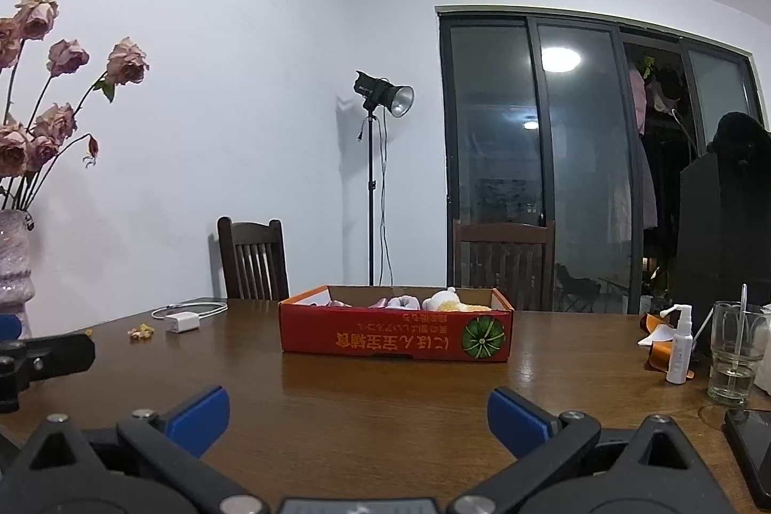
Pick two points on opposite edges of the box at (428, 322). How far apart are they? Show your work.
True span ≈ 32.6 cm
Edges: (279, 316), (511, 326)
Span in the image = √((511 - 279)² + (326 - 316)²) = 232 px
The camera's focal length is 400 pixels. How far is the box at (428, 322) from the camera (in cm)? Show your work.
Distance = focal length × true span / span in the image = 400 × 32.6 / 232 = 56.2 cm
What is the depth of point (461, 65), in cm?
208.5
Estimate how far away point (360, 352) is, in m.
0.551
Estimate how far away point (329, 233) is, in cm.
212.8
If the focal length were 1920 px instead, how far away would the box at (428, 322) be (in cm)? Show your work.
Distance = focal length × true span / span in the image = 1920 × 32.6 / 232 = 269.8 cm
